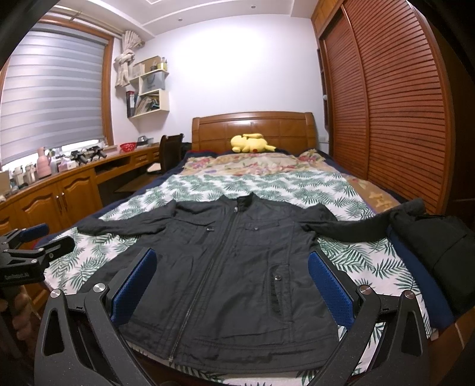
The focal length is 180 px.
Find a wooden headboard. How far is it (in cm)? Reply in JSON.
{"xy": [291, 131], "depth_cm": 190.5}
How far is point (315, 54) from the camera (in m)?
1.58
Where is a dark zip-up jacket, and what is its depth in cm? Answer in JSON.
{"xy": [231, 299], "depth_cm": 29.5}
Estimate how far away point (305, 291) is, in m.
0.29
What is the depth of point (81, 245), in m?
0.47
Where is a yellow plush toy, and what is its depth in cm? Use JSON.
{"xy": [246, 142], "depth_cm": 182.9}
